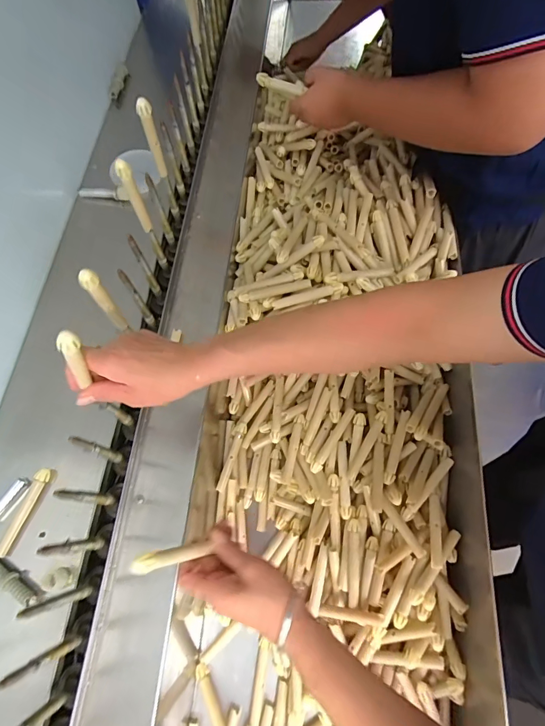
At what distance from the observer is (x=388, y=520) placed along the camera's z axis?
554mm

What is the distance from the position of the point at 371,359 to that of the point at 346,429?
25.1 centimetres

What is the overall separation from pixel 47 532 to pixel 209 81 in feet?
2.771

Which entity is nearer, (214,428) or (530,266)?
(530,266)

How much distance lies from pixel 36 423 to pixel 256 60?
3.265ft

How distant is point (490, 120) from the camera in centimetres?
40.7

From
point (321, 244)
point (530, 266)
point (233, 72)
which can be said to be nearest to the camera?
point (530, 266)

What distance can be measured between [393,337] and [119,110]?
31.10 inches

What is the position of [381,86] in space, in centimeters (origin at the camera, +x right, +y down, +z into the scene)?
(13.9, -35.4, 50.3)

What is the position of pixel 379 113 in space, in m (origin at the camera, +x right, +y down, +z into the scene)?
(0.139, -0.324, 0.510)

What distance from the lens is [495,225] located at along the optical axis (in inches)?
23.60

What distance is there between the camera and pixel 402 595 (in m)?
0.517

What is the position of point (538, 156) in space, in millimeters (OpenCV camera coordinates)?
(343, -266, 506)

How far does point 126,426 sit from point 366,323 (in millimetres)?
360

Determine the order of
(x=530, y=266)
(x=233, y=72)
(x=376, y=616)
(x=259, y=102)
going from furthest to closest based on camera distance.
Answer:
(x=233, y=72) > (x=259, y=102) > (x=376, y=616) > (x=530, y=266)

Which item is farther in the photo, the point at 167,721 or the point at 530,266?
the point at 167,721

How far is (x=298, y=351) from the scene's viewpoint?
371 millimetres

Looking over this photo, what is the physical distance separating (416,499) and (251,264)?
0.446 m

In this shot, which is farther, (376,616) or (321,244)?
(321,244)

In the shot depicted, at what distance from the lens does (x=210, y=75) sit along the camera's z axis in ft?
2.564

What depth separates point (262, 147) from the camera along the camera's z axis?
802 mm

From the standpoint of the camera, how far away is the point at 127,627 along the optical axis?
0.537 m

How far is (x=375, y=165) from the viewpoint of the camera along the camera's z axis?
691 millimetres
